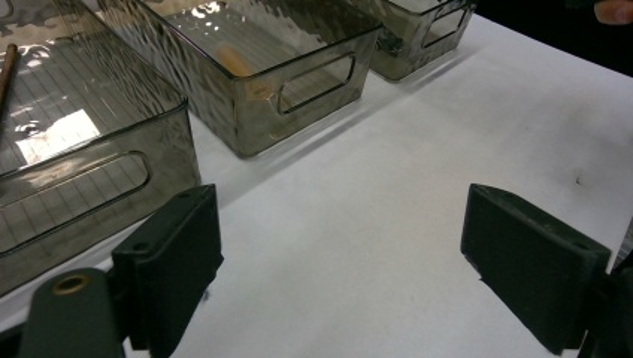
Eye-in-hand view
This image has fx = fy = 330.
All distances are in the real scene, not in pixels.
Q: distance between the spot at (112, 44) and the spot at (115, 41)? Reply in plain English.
The segment joining the spot at (112, 44) and the spot at (115, 41) has a length of 11 mm.
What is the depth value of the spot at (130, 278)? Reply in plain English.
Relative to the camera, the spot at (130, 278) sits at a depth of 62 mm.
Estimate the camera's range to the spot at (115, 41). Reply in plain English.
From the viewpoint of this photo, the spot at (115, 41) is 228 mm away.
